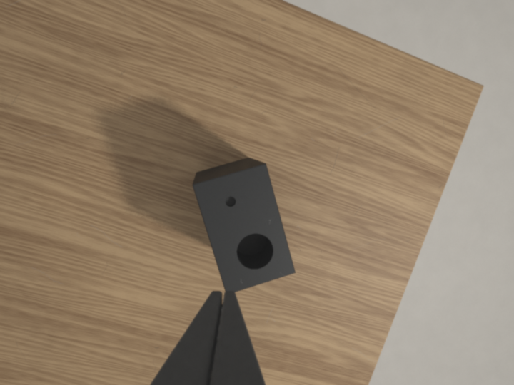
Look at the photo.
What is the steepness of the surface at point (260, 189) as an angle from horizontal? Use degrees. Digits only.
0
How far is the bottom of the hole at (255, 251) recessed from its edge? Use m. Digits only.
0.025
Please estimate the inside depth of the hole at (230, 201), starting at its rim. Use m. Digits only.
0.004
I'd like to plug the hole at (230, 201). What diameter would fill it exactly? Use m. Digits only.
0.005
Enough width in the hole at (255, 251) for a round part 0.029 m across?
Nope
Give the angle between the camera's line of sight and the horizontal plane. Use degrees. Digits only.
79
